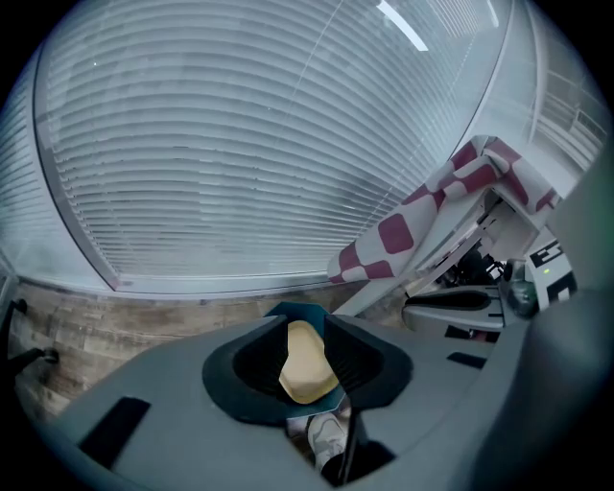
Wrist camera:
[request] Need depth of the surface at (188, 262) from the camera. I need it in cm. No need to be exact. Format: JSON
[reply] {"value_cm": 44}
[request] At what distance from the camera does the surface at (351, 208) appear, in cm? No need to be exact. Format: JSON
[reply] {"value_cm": 51}
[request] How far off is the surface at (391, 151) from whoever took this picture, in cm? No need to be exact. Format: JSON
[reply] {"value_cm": 36}
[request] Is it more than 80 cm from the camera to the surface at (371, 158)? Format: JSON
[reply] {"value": false}
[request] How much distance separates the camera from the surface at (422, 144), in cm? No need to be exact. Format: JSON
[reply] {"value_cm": 34}
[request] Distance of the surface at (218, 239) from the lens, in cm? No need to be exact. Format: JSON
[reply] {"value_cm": 42}
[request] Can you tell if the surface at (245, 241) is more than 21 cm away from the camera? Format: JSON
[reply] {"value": true}
